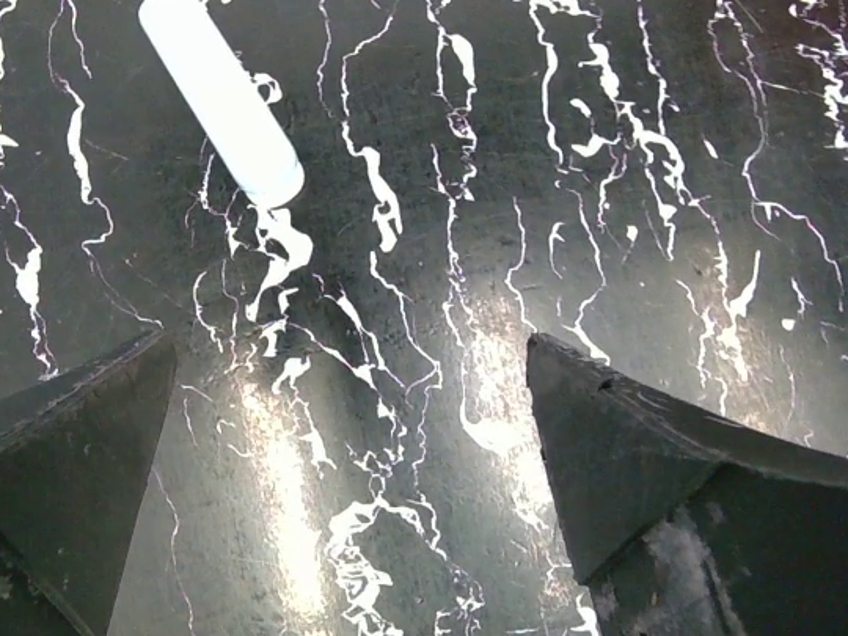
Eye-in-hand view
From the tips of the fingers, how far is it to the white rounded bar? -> 15.3 cm
